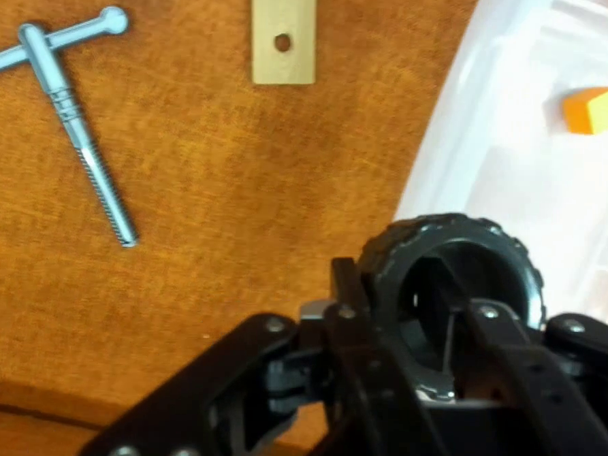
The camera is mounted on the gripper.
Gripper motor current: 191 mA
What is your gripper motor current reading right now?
My gripper motor current is reading 191 mA.

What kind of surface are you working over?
An orange-brown, wood-like surface

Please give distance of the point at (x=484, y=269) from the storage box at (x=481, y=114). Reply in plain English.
From the point at (x=484, y=269) to the storage box at (x=481, y=114) it is 217 mm.

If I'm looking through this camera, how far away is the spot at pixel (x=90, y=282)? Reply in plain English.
The distance from the camera to the spot at pixel (x=90, y=282) comes out to 340 mm.

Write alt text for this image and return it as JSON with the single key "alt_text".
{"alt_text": "A black robot gripper holding a ridged black ring beside a clear plastic bin, with a metal T-shaped screw and a brass-coloured plate nearby."}

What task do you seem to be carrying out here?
I seem to be moving a ridged black ring-shaped object to or from a container.

